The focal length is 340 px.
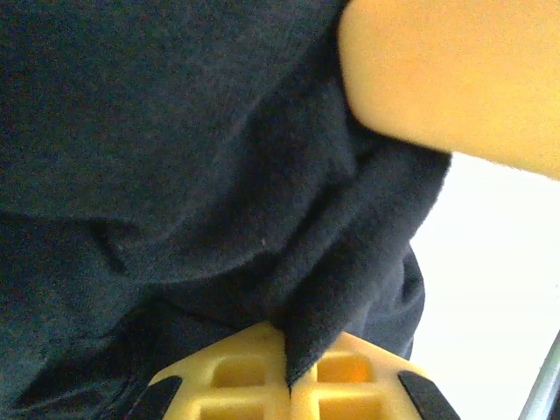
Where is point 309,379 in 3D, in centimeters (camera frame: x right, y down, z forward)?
(0.5, 3.1, 6.2)

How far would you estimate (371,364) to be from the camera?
0.07 m

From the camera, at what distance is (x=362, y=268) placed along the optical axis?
0.07 meters

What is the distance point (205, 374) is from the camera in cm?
6.5

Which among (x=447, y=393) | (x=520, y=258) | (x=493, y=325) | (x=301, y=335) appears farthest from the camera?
(x=520, y=258)

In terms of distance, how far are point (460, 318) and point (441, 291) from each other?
2.6cm

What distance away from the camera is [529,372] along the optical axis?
291 mm

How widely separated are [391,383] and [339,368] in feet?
0.05

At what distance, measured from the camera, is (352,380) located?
7.3cm

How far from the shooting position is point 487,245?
1.131 feet

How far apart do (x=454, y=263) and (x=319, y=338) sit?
291 mm

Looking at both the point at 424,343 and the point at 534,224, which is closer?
the point at 424,343

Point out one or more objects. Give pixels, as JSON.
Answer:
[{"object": "t-shirt", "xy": [176, 131]}]

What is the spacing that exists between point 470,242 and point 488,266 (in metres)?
0.03

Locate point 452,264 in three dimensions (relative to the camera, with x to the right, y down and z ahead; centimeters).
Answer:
(15.7, 5.0, 31.4)

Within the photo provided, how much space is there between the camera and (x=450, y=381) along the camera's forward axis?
0.26m

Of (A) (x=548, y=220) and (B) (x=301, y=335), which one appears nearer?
(B) (x=301, y=335)

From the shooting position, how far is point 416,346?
260mm
